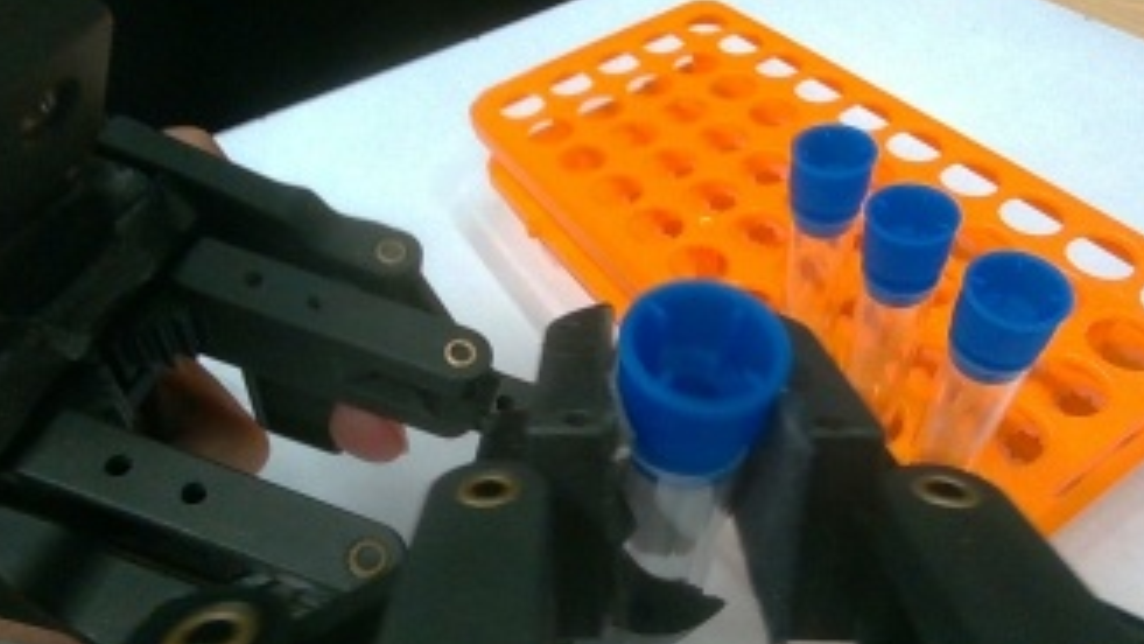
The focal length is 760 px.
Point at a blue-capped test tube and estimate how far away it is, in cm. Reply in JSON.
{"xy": [1012, 306], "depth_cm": 12.0}
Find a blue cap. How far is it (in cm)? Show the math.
Location: (830, 162)
Edges: (807, 233), (842, 126)
Apparent size = √((842 - 807)² + (233 - 126)²) = 113 px
Physical size ≈ 2.2 cm
Depth = focal length × physical size / apparent size = 760 × 2.2 / 113 = 14.8 cm
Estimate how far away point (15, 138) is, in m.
0.092
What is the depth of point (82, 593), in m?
0.086
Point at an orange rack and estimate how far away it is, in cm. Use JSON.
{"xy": [638, 134], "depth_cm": 28.0}
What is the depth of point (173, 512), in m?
0.092
